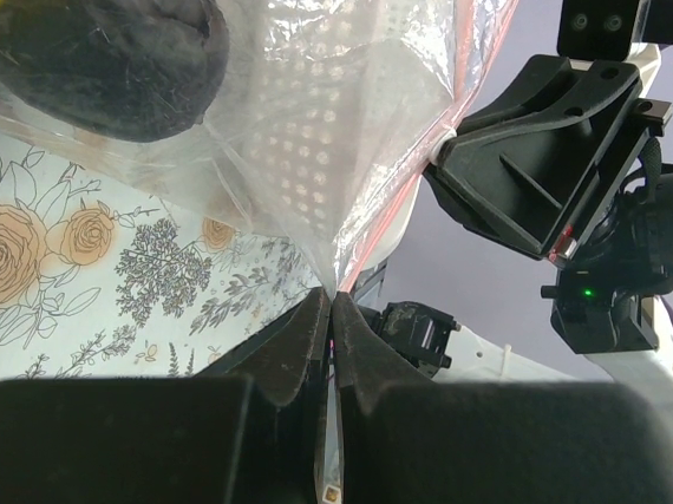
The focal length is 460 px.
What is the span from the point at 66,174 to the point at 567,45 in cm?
26.7

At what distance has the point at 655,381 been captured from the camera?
37.4 centimetres

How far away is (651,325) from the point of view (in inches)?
13.24

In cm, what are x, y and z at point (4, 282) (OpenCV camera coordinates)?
(-12.6, 1.2, 17.3)

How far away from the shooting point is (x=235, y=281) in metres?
0.341

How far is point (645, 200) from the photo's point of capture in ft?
0.893

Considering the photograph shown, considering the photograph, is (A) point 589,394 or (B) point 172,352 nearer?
(A) point 589,394

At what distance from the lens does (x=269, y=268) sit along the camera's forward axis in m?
0.394

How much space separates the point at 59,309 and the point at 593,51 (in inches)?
11.84

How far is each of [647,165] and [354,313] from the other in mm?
222

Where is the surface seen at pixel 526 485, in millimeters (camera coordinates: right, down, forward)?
(12, 15, 30)

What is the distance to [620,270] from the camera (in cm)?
29.9

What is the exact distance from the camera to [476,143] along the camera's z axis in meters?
0.185

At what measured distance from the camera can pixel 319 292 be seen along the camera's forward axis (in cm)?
14.1

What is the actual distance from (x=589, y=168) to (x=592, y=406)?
22.0 cm

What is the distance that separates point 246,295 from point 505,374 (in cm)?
30.0

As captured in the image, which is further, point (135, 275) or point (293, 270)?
point (293, 270)

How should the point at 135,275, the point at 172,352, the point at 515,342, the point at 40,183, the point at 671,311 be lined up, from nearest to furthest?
1. the point at 40,183
2. the point at 135,275
3. the point at 172,352
4. the point at 671,311
5. the point at 515,342

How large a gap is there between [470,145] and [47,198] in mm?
169

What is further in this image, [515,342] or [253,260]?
[515,342]

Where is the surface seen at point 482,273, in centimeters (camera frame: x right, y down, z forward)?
(25.0, 3.6, 79.4)

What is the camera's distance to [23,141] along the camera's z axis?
0.165 metres

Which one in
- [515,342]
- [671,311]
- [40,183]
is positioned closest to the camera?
[40,183]
